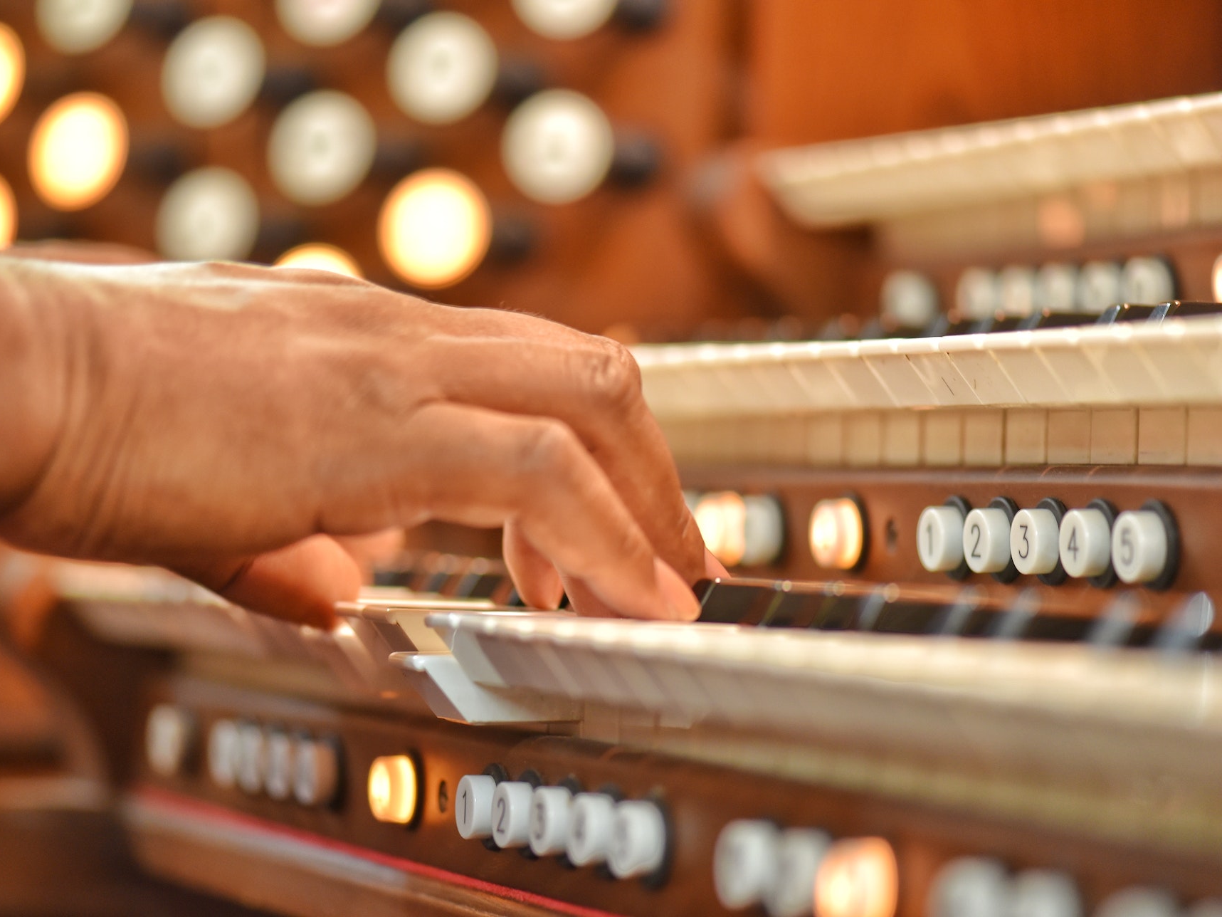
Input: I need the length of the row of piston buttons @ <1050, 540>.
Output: Best guess, 0.08 m.
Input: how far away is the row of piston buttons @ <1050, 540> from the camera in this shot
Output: I'd estimate 0.74 m.
